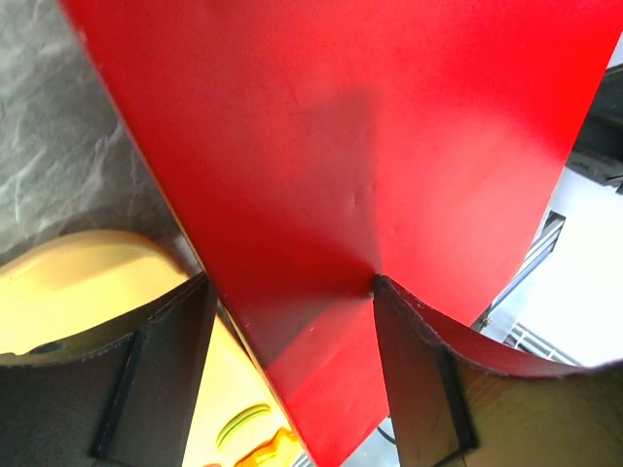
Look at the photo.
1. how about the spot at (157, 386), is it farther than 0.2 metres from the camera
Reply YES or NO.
NO
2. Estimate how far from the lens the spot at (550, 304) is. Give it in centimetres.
Somewhere near 68.5 centimetres.
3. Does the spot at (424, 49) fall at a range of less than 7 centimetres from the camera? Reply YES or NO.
NO
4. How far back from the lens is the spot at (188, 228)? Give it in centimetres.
Maybe 8.9 centimetres.
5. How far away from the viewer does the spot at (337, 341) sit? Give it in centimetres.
15.2 centimetres.
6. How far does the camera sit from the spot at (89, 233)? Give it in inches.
About 5.2 inches from the camera.
